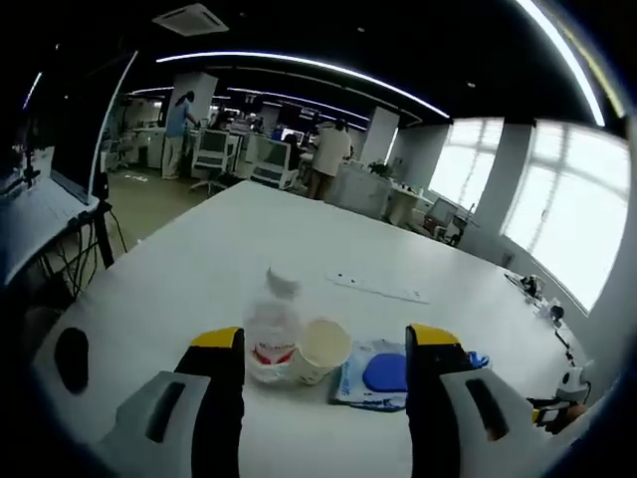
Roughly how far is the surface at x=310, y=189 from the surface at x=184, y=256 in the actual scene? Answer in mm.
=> approx. 2582 millimeters
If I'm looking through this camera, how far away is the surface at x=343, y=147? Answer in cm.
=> approx. 255.6 centimeters
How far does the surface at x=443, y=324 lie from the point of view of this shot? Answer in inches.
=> approx. 17.2 inches
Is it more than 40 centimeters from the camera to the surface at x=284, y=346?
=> no
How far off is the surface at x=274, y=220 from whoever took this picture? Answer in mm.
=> approx. 674 millimeters
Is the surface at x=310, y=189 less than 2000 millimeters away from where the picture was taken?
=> no
